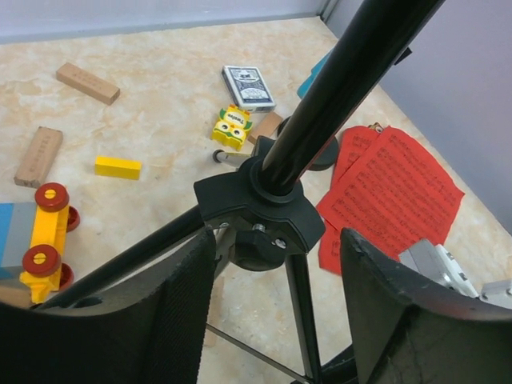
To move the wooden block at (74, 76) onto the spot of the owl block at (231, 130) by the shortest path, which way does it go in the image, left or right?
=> Right
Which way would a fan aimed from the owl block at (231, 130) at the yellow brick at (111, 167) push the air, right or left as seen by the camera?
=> Left
